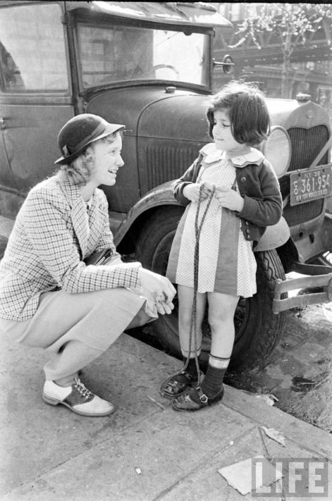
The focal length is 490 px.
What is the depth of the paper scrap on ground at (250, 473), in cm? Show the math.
Edges: (230, 486), (280, 470)
Physical size ≈ 20.8 cm
Size in pixels = √((280 − 230)² + (486 − 470)²) = 52 px
Depth = focal length × physical size ÷ size in pixels = 490 × 20.8 ÷ 52 = 196.0 cm
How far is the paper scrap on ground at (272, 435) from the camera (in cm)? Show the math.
Edges: (260, 427), (286, 442)
Physical size ≈ 13.0 cm
Size in pixels = √((286 − 260)² + (442 − 427)²) = 30 px
Depth = focal length × physical size ÷ size in pixels = 490 × 13.0 ÷ 30 = 212.3 cm
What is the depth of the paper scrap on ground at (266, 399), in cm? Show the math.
Edges: (256, 394), (275, 405)
Physical size ≈ 11.9 cm
Size in pixels = √((275 − 256)² + (405 − 394)²) = 22 px
Depth = focal length × physical size ÷ size in pixels = 490 × 11.9 ÷ 22 = 265.0 cm
